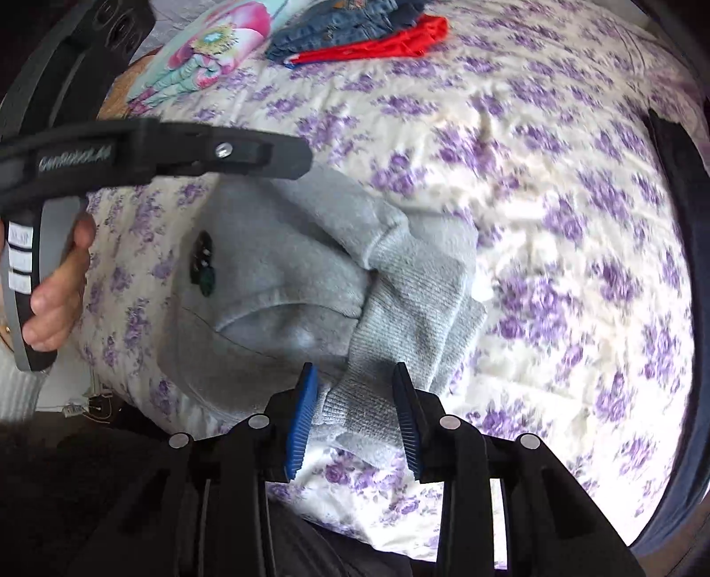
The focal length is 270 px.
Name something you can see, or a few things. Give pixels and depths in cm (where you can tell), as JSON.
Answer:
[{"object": "grey pants", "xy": [284, 274], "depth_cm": 13.3}, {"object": "floral quilt", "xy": [209, 57]}, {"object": "ribbed cuff", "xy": [390, 355], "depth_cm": 12.4}]

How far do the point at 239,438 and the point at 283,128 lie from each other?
12.71 inches

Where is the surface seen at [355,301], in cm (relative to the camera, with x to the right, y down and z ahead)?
(0.0, -0.1, 12.7)

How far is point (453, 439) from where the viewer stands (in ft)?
0.216

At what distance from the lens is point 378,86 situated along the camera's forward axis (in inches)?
9.83

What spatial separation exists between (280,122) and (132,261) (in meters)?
0.267

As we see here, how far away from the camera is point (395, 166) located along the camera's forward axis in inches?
8.67

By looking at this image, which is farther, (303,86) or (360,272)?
(303,86)

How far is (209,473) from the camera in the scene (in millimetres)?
58

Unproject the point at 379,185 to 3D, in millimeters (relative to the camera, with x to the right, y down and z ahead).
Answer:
(20, -101, 221)

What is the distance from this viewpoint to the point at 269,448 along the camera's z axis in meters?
0.067

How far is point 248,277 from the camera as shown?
0.139m

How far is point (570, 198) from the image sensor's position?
0.181m

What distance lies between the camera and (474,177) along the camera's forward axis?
20.5 cm

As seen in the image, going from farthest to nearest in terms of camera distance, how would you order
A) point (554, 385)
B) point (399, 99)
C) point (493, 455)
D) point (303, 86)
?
point (303, 86)
point (399, 99)
point (554, 385)
point (493, 455)

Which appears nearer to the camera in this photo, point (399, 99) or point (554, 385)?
point (554, 385)

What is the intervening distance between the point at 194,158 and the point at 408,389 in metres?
0.107

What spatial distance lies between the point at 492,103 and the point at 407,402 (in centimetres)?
31.7
